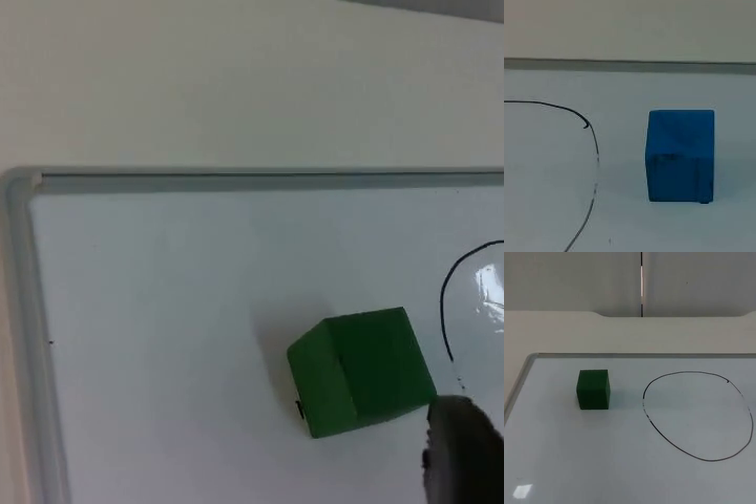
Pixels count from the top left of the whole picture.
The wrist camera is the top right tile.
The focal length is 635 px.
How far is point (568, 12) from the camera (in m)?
0.663
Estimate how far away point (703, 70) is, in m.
0.588
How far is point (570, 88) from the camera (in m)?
0.578
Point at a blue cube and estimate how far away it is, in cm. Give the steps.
Pixel: (680, 157)
Edges: (680, 110), (680, 202)
Apparent size = 202 − 110 = 92 px
Real size ≈ 6.9 cm
Depth = focal length × real size ÷ apparent size = 635 × 6.9 ÷ 92 = 47.6 cm
